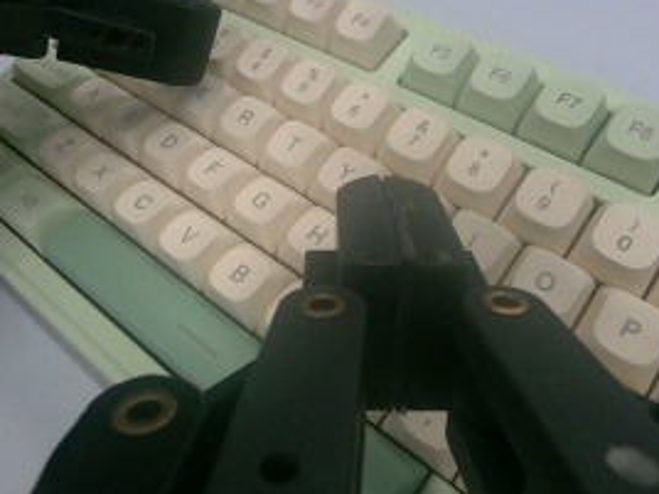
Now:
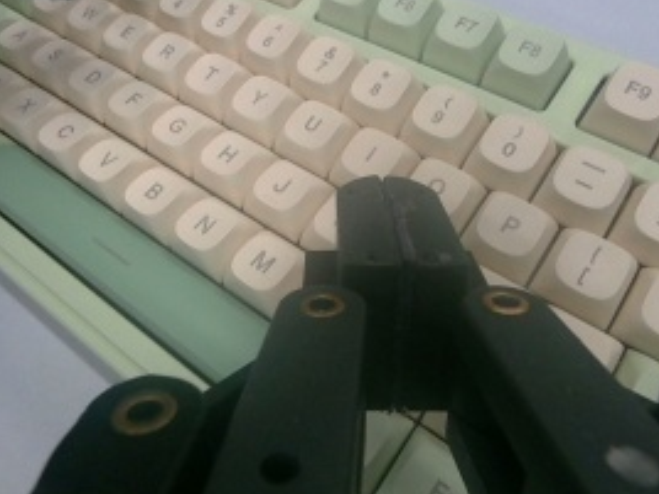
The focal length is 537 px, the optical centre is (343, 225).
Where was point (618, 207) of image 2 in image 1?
out of view
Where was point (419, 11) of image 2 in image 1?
[516, 83]
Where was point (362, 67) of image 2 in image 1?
[455, 142]
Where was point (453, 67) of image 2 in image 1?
[552, 144]
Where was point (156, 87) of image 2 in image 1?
[233, 153]
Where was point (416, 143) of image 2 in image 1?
[519, 229]
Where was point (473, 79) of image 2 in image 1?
[574, 158]
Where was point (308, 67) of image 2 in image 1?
[399, 141]
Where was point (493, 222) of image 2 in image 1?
[610, 324]
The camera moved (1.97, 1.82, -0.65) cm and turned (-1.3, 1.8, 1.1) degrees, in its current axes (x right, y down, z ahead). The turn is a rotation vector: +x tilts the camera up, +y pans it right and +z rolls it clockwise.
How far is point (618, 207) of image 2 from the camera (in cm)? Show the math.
In image 1: out of view, so can't triangulate
Depth ≈ 12.3 cm
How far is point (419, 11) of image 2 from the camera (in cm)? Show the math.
In image 1: (516, 83)
Lens distortion: small
Without the rotation = (516, 83) rotated by (1.3, -1.8, -1.1) degrees = (496, 68)
Parallax in x = 496 - 419 = 77 px
Pixels from centre = 496 - 343 = 153 px
Depth = (focal length · move right - pixels from centre · move ahead) / parallax = (537 · 1.97 - 153 · (-0.65)) / 77 = (1057.89 - (-99.45)) / 77 = 1157.34 / 77 = 15.0 cm
